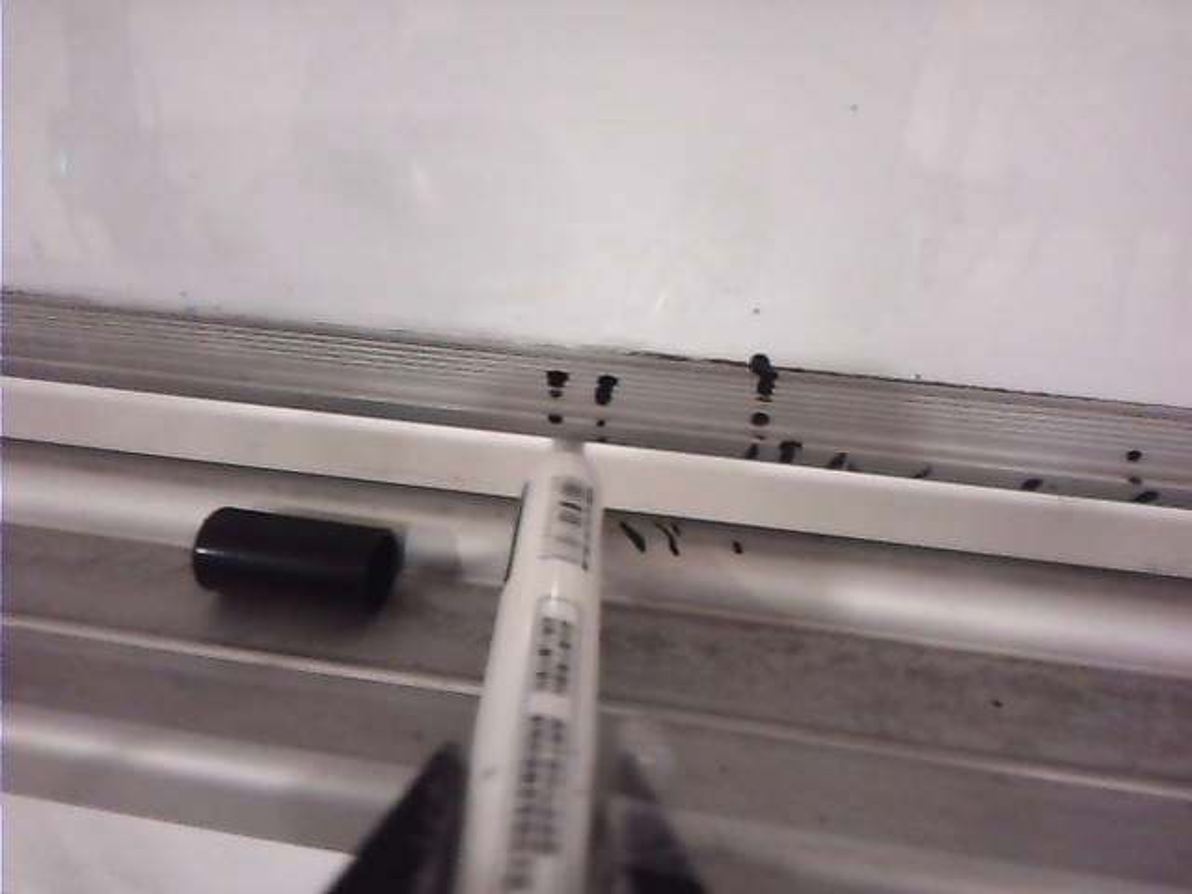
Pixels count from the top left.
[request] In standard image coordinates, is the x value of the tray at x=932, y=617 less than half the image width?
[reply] no
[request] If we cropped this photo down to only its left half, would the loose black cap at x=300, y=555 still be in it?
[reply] yes
